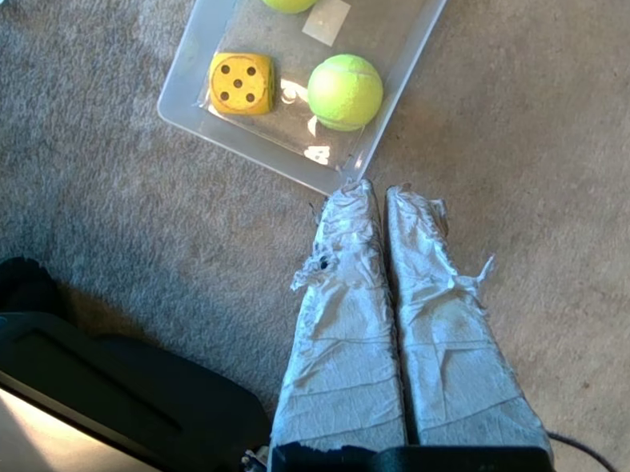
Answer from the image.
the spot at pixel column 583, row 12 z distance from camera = 45.5 centimeters
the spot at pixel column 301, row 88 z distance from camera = 48.3 centimeters
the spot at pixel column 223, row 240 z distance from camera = 52.6 centimeters
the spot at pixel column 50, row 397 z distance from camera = 30.5 centimeters
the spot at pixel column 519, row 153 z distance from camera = 49.1 centimeters
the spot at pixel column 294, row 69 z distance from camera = 47.8 centimeters
